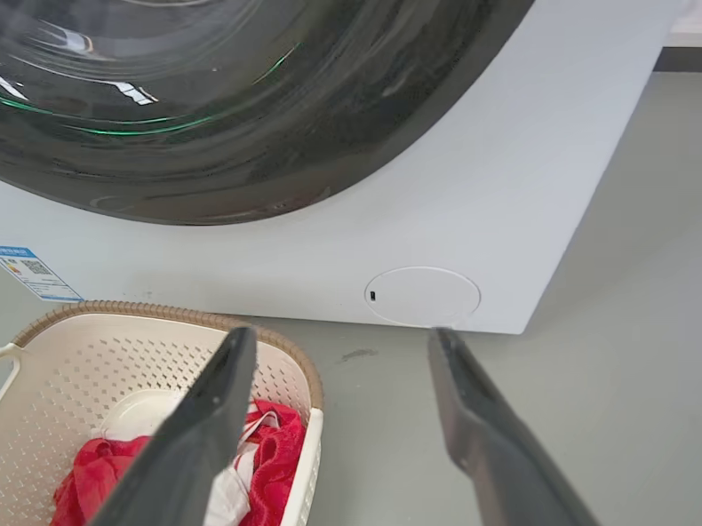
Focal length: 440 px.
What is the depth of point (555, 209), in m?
0.329
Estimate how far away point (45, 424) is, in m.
0.439
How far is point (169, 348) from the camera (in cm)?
45.2
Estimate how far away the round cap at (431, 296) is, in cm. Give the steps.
True size ≈ 11.9 cm
Endpoints: (362, 296), (481, 296)
Size in pixels = 481 − 362 = 119 px
Depth = focal length × true size ÷ size in pixels = 440 × 11.9 ÷ 119 = 44.0 cm
